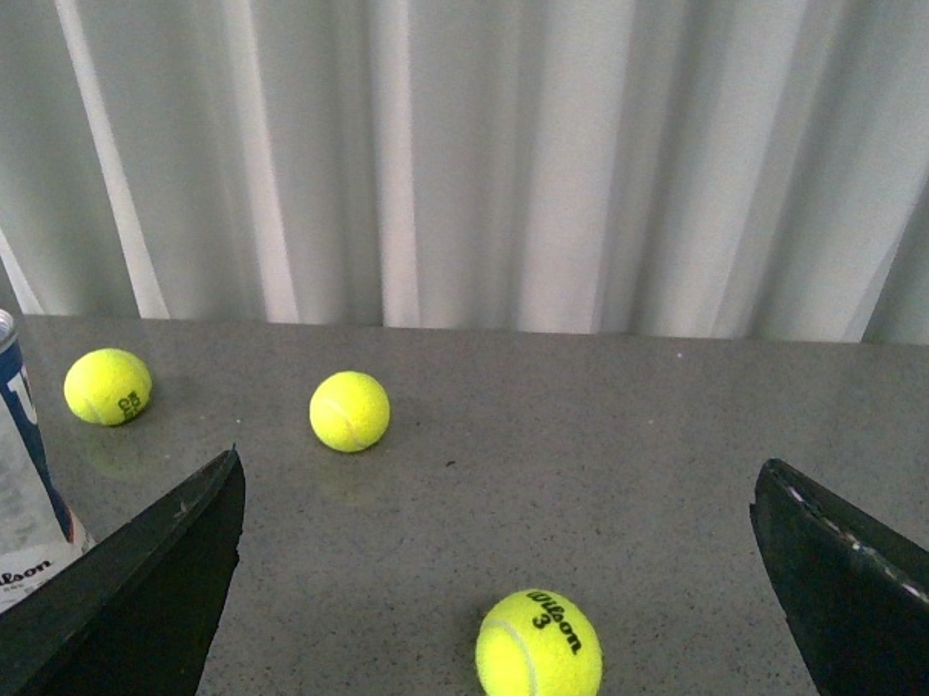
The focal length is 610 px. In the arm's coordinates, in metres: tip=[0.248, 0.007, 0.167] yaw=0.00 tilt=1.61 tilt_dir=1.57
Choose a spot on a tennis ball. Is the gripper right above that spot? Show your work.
Tennis ball: at (537, 644)
Going straight down, the gripper lands: below the picture
Offset right in the picture: about 0.036 m
Offset up in the picture: about 0.124 m
Picture right, in the arm's axes = (cos(yaw), sin(yaw)) = (cos(0.00), sin(0.00)) = (1.000, 0.000)
Picture up, in the arm's axes = (-sin(yaw), cos(yaw)) = (0.000, 1.000)
Move = offset right * picture right + offset up * picture up = 0.036 * (1.000, 0.000) + 0.124 * (0.000, 1.000) = (0.036, 0.124) m
Goal = tip + move = (0.248, 0.007) + (0.036, 0.124) = (0.284, 0.131) m
Length of the move = sqrt(0.036^2 + 0.124^2) = 0.129 m
Lined up (within 0.02 m)? 0.129 >= 0.02, so no
